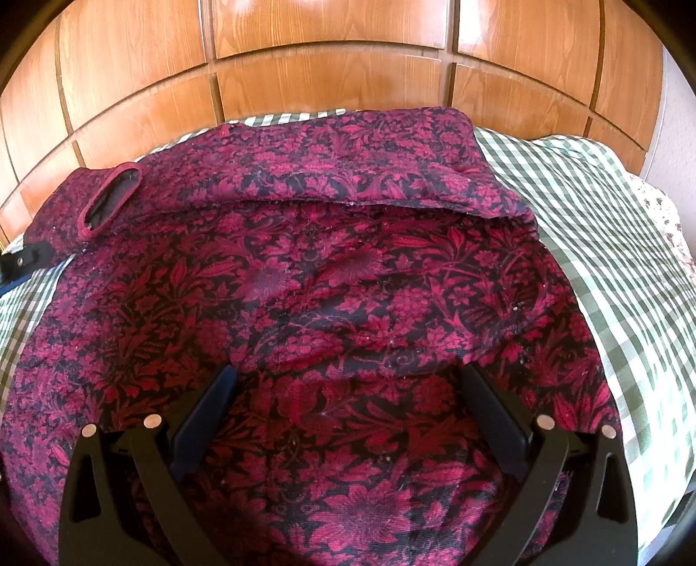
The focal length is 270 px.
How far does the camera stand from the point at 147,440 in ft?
0.17

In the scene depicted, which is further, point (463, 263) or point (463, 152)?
point (463, 152)

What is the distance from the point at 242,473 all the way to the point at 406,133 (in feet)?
0.81

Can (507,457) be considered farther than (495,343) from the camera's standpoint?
No

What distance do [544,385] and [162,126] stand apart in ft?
1.90

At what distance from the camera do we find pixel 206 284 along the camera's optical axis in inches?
4.71

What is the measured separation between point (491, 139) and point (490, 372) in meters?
0.36

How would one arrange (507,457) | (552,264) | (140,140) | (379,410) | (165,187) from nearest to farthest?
(507,457)
(379,410)
(552,264)
(165,187)
(140,140)

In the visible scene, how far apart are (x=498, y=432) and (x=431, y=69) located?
19.19 inches

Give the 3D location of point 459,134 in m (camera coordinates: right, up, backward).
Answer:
(0.099, 0.138, -0.189)

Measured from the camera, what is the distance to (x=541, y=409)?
75 millimetres

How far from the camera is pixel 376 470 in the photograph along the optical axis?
0.239ft

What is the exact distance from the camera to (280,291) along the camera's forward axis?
11.9 centimetres

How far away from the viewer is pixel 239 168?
0.15 m

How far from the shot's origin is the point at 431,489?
6.6cm

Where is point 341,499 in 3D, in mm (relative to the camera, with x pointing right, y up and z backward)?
(-2, -66, -66)

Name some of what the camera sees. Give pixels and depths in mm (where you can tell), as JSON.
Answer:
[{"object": "cuff", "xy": [109, 200]}, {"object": "garment", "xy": [348, 283], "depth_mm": 119}]

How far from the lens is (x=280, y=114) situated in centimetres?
34.9
